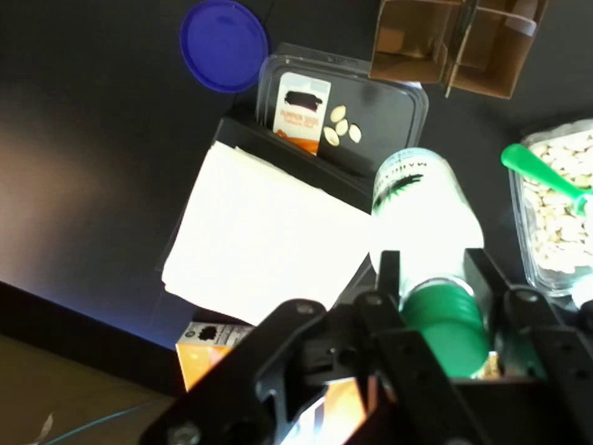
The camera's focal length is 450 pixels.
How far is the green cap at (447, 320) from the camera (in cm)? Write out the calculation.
Physical size ≈ 2.8 cm
Edge pixels: (421, 288), (483, 364)
Apparent size = √((483 − 421)² + (364 − 288)²) = 98 px
Depth = focal length × physical size / apparent size = 450 × 2.8 / 98 = 12.9 cm
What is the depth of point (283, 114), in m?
0.489
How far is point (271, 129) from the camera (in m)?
0.499
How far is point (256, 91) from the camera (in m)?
0.480
